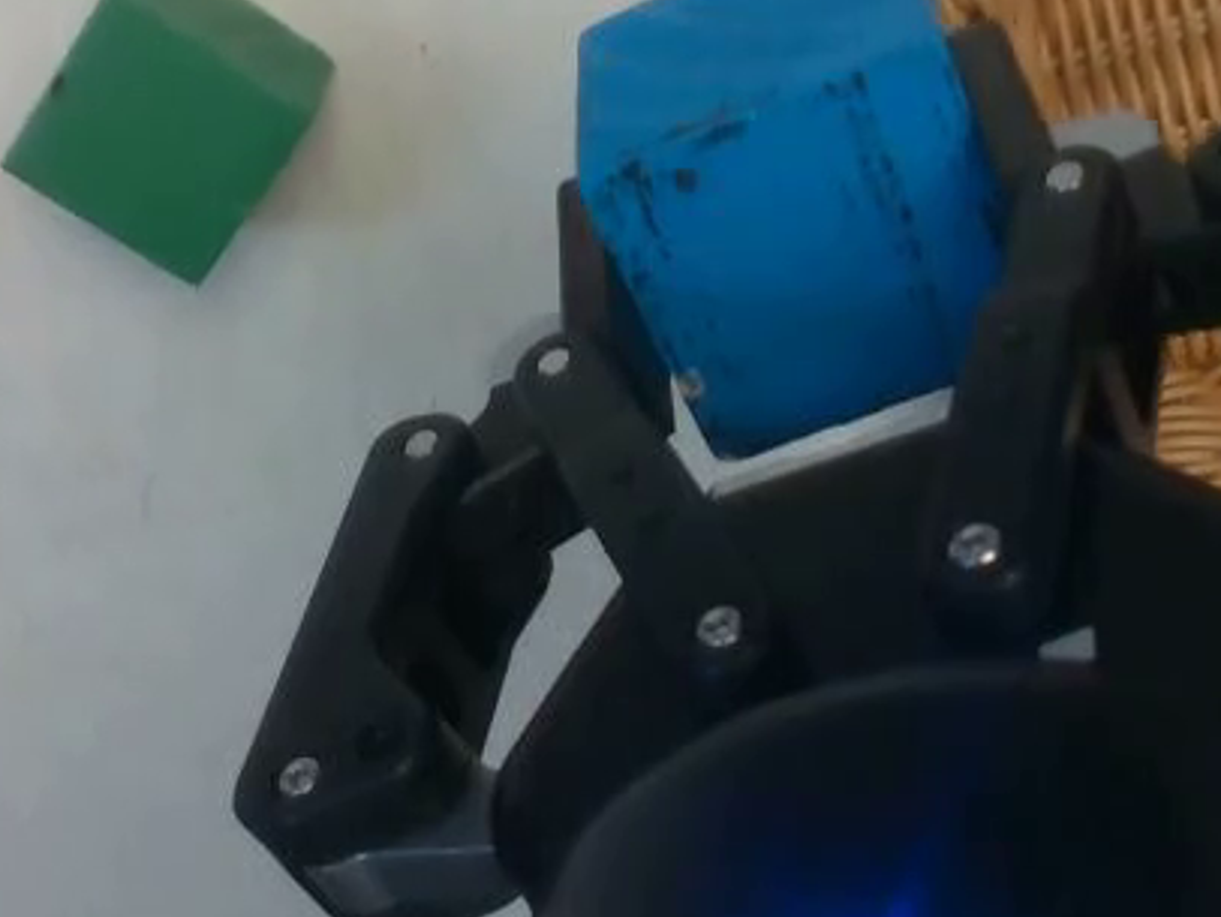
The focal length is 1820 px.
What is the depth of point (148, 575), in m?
0.50
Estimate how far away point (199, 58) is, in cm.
39.0
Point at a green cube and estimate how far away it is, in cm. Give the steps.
Location: (181, 100)
Endpoints: (103, 227), (242, 2)
Size in the image = √((242 - 103)² + (227 - 2)²) = 264 px
Physical size ≈ 6.1 cm
Depth = focal length · physical size / size in the image = 1820 · 6.1 / 264 = 42.1 cm
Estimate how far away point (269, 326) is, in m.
0.47
